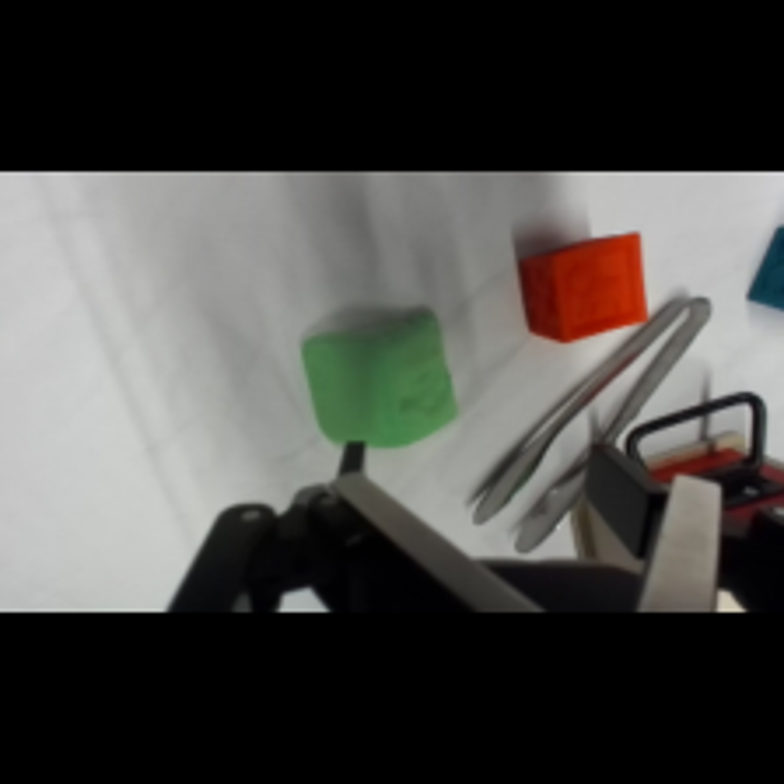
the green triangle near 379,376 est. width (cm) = 9
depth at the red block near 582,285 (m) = 0.26
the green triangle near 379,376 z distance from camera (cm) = 26
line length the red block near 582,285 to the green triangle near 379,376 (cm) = 14
